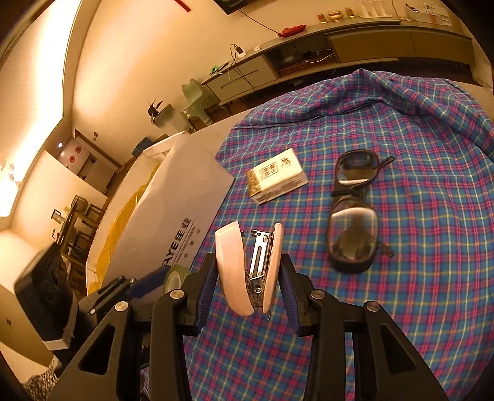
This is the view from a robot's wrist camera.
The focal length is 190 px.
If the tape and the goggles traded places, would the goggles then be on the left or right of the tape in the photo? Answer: Left.
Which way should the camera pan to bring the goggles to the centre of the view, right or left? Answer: Right.
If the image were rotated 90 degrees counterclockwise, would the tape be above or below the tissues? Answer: Below.
